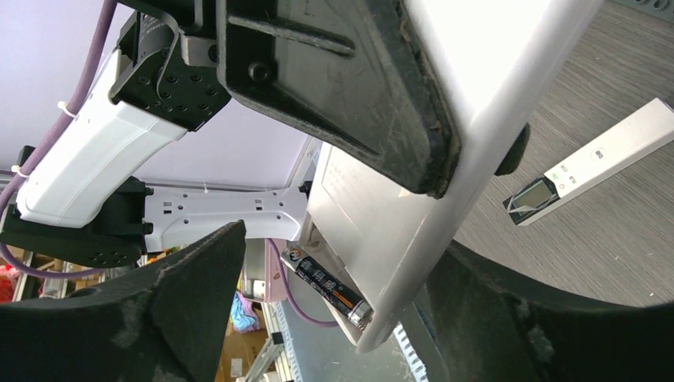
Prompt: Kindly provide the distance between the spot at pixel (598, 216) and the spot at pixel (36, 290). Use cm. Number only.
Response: 430.2

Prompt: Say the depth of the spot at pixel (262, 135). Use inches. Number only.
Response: 29.4

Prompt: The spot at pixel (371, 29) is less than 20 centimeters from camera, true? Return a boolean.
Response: True

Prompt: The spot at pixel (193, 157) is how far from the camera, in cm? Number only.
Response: 71.6

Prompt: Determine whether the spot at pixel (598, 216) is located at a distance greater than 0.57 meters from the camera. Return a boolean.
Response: False

